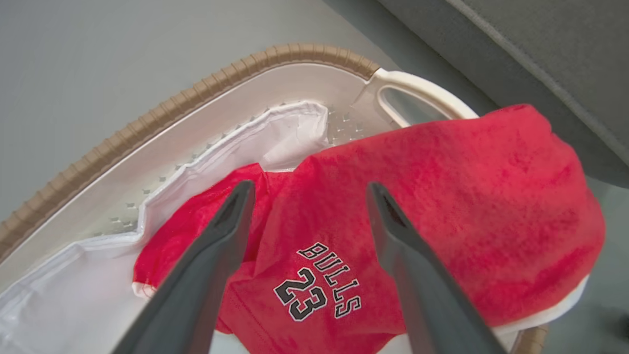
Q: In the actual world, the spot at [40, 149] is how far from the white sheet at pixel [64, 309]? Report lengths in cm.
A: Around 20.4 cm, point to point.
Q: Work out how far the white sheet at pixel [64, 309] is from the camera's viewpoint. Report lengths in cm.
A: Its depth is about 15.0 cm.
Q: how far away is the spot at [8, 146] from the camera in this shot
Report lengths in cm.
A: About 25.6 cm from the camera.
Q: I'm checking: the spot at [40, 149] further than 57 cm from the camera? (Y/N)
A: N
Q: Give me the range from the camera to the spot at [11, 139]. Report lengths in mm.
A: Approximately 258 mm.
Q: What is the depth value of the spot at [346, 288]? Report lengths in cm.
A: It's 20.6 cm away.
